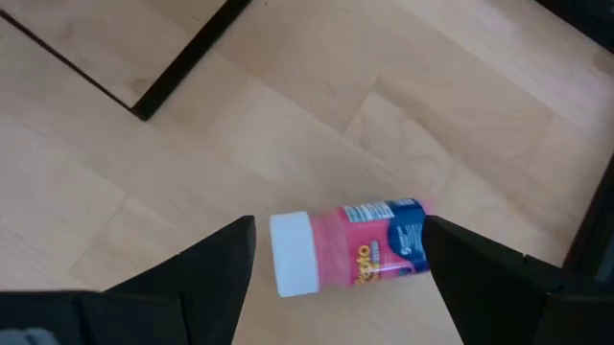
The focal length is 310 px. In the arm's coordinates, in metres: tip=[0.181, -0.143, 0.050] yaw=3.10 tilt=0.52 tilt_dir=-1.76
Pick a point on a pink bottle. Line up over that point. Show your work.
Pink bottle: at (350, 246)
Spot straight below the gripper: (325, 225)
Gap right in the image ≈ 0.010 m
Gap up in the image ≈ -0.009 m
Image right, in the arm's axes = (cos(yaw), sin(yaw)) = (cos(3.10), sin(3.10)) = (-0.999, 0.042)
Image up, in the arm's axes = (-sin(yaw), cos(yaw)) = (-0.042, -0.999)
Move = gap right × image right + gap up × image up = 0.010 × (-0.999, 0.042) + (-0.009) × (-0.042, -0.999) = (-0.010, 0.009) m
Target = tip + move = (0.181, -0.143) + (-0.010, 0.009) = (0.171, -0.134) m
Distance to move = √((-0.010)² + 0.009²) = 0.013 m
Lined up before moving (within 0.02 m)? 0.013 < 0.02, so yes
